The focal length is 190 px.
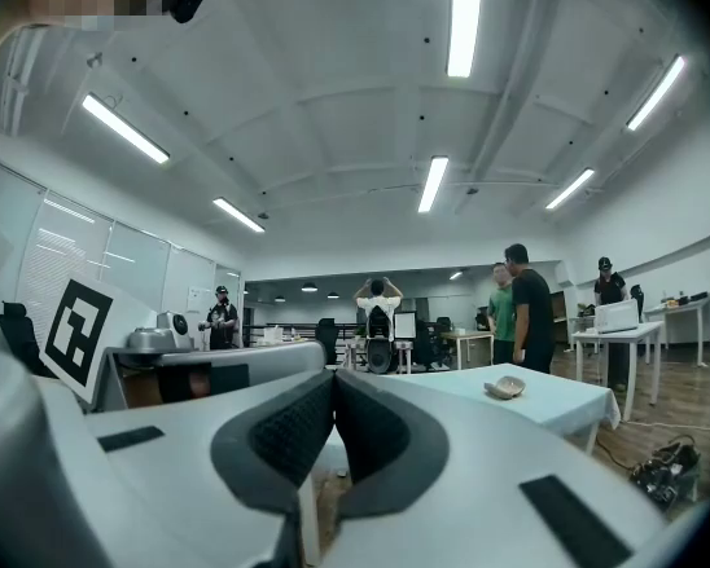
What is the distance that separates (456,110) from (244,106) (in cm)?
278.7

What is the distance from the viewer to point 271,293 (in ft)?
18.640

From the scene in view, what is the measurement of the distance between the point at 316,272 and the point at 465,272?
5.100m

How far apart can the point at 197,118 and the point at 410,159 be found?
330.8 centimetres

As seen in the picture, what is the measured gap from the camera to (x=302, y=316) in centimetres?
550.1

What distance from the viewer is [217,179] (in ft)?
8.845

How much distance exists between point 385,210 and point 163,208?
14.987 ft

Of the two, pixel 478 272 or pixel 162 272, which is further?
pixel 478 272

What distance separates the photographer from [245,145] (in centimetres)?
234.0

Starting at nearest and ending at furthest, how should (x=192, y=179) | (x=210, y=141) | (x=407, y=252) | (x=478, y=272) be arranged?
(x=210, y=141) → (x=192, y=179) → (x=407, y=252) → (x=478, y=272)

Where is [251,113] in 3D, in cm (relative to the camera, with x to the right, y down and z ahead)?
(-130.7, -227.2, 184.2)

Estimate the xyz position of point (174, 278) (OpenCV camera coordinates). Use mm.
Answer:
(-3119, -67, 2577)

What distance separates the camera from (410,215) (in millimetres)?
4301

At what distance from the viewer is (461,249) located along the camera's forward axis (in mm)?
4064

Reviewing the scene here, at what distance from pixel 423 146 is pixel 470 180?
1148mm

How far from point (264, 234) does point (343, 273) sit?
7.899ft

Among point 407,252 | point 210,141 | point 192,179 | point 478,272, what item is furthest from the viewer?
point 478,272

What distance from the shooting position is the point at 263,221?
447.8 cm

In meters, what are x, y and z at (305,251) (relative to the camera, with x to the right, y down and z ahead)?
(-1.184, -0.774, 4.504)

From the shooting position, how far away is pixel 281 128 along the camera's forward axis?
220.2 centimetres

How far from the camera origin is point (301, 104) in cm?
187.8

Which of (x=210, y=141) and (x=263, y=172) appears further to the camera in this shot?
(x=263, y=172)

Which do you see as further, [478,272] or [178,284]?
[478,272]
